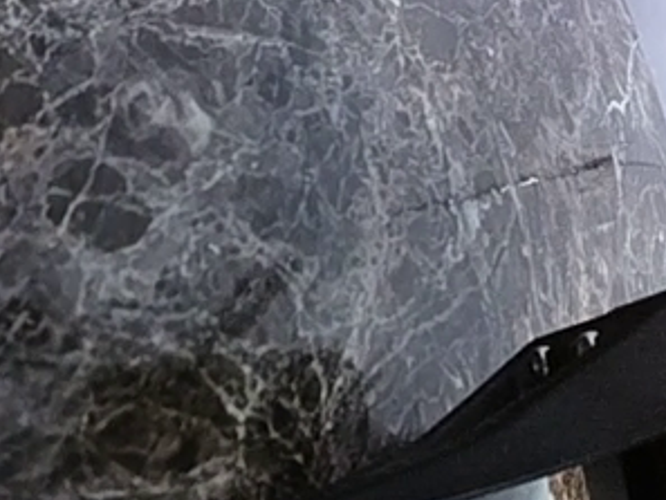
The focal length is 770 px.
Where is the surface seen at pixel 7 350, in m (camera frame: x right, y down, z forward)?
(-0.044, 0.013, 0.097)

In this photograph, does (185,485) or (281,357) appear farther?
(281,357)

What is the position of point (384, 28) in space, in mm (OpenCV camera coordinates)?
(15, -61, 206)

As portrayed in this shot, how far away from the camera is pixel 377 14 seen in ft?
0.672

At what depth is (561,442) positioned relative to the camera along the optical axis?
119 mm

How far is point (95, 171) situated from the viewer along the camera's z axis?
116 mm

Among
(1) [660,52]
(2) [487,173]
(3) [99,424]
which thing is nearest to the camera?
(3) [99,424]

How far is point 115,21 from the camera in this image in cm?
12.6

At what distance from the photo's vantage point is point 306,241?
157mm

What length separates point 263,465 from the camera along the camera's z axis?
0.439 feet

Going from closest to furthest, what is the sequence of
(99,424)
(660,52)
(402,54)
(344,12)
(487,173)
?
1. (99,424)
2. (344,12)
3. (402,54)
4. (487,173)
5. (660,52)

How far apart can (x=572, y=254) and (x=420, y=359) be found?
0.138 m

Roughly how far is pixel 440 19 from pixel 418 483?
163mm

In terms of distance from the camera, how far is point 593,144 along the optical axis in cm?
35.9

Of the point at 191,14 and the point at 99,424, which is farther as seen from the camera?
the point at 191,14

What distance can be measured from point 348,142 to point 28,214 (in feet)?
0.295

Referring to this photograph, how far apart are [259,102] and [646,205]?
0.358 metres

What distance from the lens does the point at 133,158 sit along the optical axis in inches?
4.84

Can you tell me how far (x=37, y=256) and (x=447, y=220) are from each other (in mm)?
129

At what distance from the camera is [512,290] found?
0.789 feet

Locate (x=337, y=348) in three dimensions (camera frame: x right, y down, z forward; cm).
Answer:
(0.1, 2.0, 15.8)

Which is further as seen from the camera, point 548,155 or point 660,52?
point 660,52
